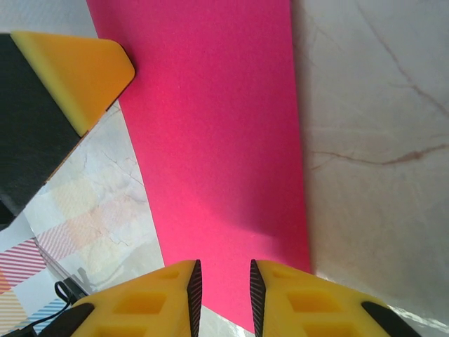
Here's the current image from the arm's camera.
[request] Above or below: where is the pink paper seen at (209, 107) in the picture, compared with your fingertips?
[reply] The pink paper seen at (209, 107) appears above the fingertips in the picture.
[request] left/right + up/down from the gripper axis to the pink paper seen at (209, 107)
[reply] Move 0.006 metres to the left and 0.049 metres up.
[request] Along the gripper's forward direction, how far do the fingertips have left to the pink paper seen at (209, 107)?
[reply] About 0.029 metres, forward only.
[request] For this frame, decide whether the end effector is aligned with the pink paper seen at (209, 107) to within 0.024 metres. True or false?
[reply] false
